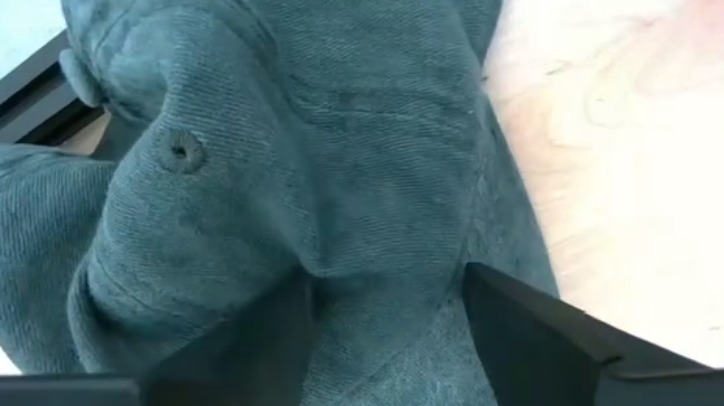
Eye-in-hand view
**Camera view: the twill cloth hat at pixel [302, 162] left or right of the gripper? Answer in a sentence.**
In this image, the twill cloth hat at pixel [302, 162] sits on the gripper's left.

